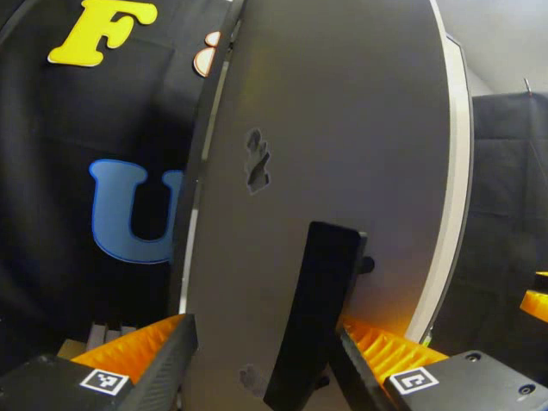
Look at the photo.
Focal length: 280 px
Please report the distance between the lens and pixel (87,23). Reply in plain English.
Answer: The distance from the camera to pixel (87,23) is 0.504 meters.
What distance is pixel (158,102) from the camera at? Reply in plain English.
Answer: The camera depth at pixel (158,102) is 0.646 meters.
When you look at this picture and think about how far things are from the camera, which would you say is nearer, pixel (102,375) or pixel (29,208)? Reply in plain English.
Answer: Of pixel (102,375) and pixel (29,208), the shallower in depth is pixel (102,375).
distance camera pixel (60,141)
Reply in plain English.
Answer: The estimated depth of pixel (60,141) from the camera is 0.550 meters.
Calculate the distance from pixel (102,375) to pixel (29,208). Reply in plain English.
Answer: A straight line from pixel (102,375) to pixel (29,208) would be 0.759 meters long.
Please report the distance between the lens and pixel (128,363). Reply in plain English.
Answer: The distance between the lens and pixel (128,363) is 0.084 meters.
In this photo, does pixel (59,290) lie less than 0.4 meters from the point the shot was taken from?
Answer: No
